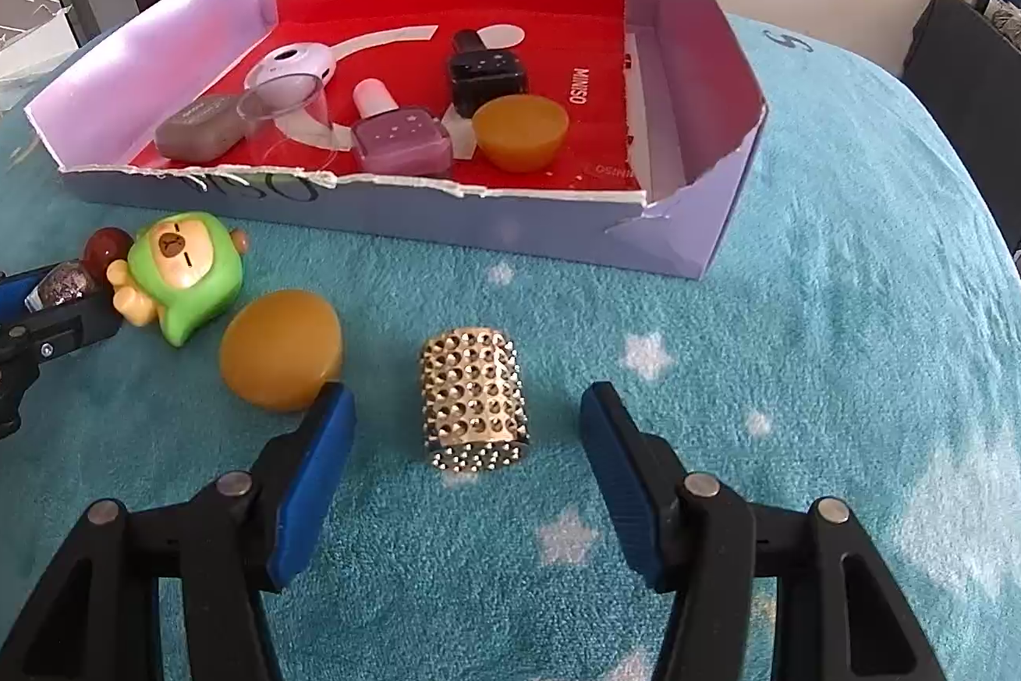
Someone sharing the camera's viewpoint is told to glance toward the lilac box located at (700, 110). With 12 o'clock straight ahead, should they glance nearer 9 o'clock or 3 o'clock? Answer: 3 o'clock
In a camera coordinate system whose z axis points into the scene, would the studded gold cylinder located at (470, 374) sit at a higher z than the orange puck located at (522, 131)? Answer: no
